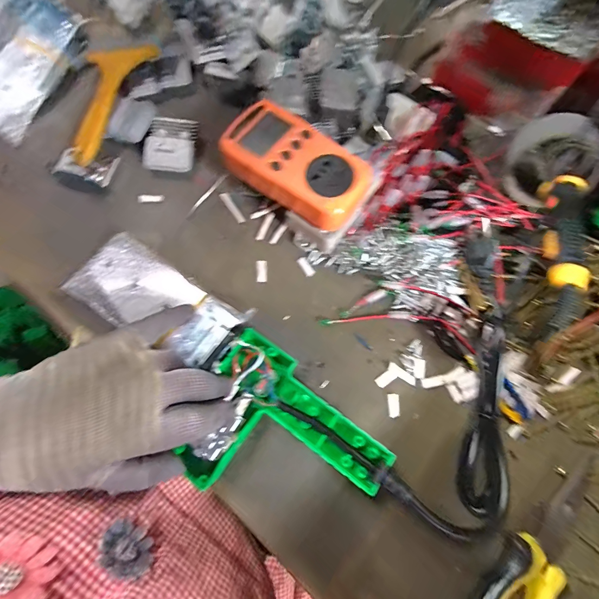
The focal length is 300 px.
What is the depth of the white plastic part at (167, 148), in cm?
31.6
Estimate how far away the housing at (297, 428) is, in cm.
23.5
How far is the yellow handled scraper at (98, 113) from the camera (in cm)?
31.7
